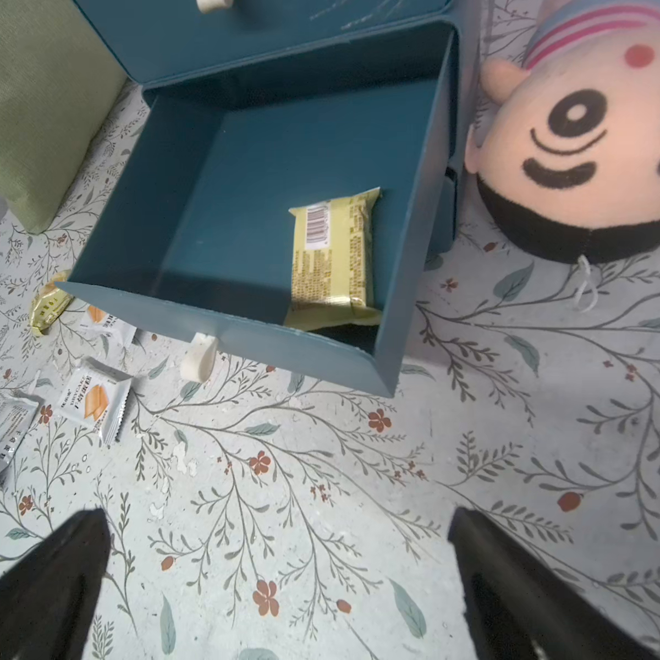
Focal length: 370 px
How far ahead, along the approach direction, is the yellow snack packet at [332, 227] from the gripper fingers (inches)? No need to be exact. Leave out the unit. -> 6
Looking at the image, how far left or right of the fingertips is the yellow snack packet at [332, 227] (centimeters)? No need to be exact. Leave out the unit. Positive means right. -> 3
